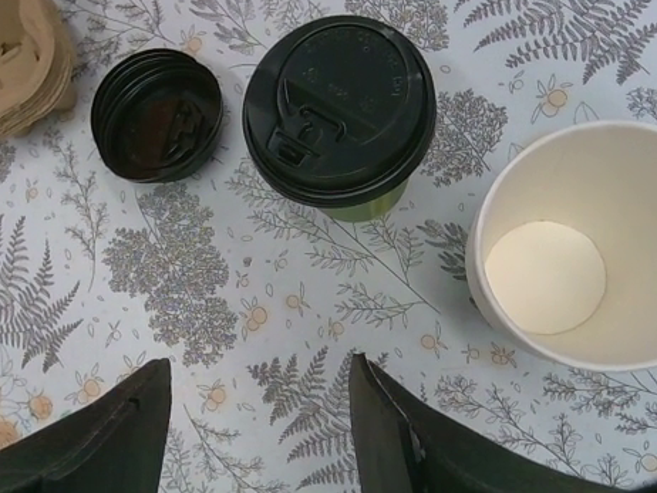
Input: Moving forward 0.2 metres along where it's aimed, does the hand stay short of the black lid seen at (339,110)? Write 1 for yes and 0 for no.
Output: 0
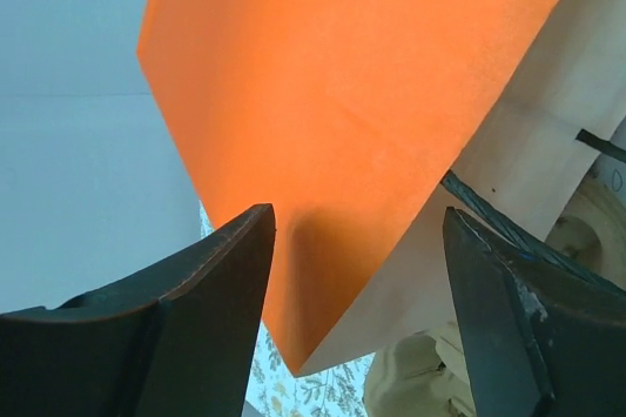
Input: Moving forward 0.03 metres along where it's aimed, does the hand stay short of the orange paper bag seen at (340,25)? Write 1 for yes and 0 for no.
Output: 1
